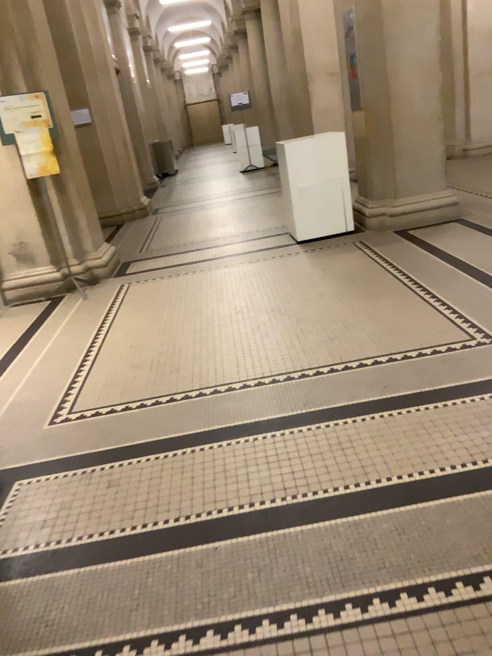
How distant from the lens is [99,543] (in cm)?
196

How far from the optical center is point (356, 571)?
1.66 m

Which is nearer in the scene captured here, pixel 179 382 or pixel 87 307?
pixel 179 382

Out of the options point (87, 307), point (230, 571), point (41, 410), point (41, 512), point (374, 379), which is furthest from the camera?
point (87, 307)

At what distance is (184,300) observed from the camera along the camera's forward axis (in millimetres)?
4504

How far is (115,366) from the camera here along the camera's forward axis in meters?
3.46

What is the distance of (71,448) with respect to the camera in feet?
8.55

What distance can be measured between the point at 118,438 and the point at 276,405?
0.78m

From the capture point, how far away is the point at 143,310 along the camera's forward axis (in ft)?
14.5

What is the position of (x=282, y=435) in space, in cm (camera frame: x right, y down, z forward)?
(15, 48, 242)

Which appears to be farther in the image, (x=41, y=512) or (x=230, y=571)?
(x=41, y=512)

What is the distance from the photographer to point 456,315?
131 inches

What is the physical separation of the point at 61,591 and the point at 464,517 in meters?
1.33

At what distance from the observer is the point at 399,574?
1621 mm

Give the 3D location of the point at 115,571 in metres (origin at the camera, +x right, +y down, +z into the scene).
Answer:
(-0.44, 0.82, 1.83)

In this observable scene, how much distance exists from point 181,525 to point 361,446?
787 mm

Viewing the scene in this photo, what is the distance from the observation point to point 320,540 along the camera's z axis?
180 centimetres

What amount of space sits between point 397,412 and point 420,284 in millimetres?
1730

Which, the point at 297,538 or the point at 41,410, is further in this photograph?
the point at 41,410

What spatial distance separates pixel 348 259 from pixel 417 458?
9.74 ft

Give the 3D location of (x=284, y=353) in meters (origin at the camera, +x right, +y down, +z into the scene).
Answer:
(0.22, 0.16, 3.22)

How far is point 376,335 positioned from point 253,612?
6.52ft

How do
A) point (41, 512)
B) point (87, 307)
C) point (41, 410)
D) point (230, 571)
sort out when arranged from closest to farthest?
point (230, 571) → point (41, 512) → point (41, 410) → point (87, 307)
